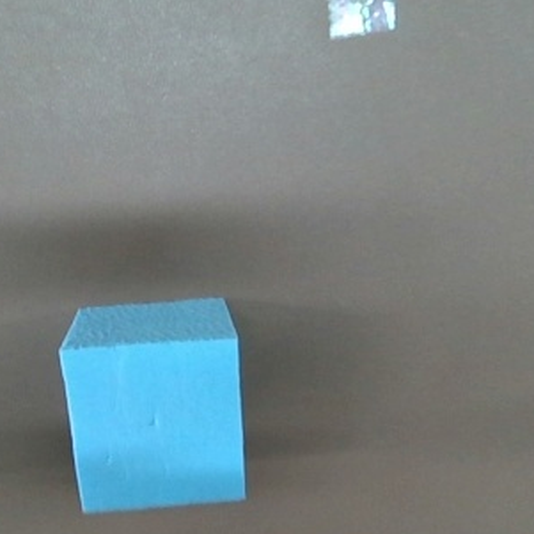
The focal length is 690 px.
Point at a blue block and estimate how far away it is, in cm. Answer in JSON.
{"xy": [155, 405], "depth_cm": 23.8}
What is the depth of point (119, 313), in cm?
27.3
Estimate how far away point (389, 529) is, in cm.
32.6
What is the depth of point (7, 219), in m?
0.27
